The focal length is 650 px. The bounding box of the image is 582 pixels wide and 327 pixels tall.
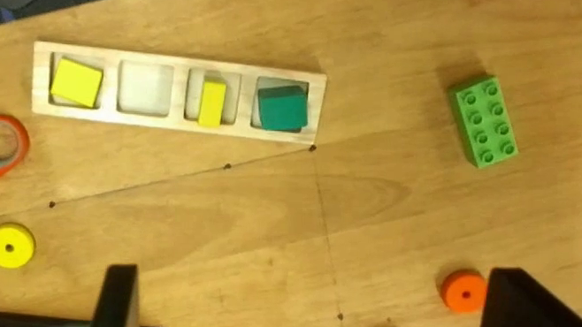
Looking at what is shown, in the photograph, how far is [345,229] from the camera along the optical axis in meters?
0.543

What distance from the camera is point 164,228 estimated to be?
0.520 m

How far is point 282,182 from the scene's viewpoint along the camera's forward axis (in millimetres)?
524

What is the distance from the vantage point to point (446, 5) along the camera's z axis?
506 millimetres

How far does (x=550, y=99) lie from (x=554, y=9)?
0.067m

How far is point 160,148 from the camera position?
1.641 feet

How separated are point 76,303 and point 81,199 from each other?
0.095 meters

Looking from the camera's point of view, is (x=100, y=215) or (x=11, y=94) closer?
(x=11, y=94)

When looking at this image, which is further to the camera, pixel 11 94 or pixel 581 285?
pixel 581 285

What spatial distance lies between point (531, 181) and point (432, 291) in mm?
118

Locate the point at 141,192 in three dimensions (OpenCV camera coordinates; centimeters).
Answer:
(-11.9, 2.3, 50.8)

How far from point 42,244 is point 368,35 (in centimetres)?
30.4

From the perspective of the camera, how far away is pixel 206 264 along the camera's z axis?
534 mm

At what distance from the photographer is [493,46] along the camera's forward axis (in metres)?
0.520

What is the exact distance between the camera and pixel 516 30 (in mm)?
520

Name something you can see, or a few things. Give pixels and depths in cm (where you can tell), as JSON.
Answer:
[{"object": "green brick", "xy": [484, 121], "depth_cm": 51.6}, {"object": "wooden tray", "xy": [172, 119], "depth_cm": 48.3}, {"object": "yellow ring", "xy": [11, 245]}]

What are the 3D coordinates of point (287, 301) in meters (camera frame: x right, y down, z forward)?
(-0.004, 0.119, 0.555)
